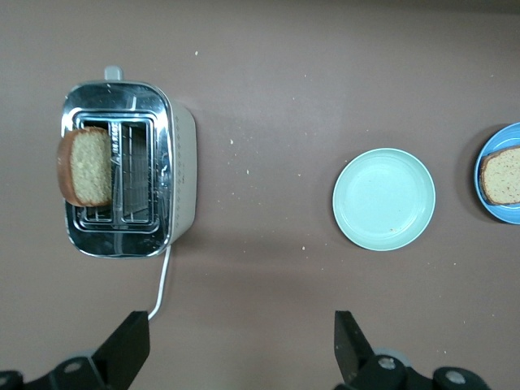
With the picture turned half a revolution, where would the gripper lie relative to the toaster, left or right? left
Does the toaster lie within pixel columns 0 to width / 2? yes
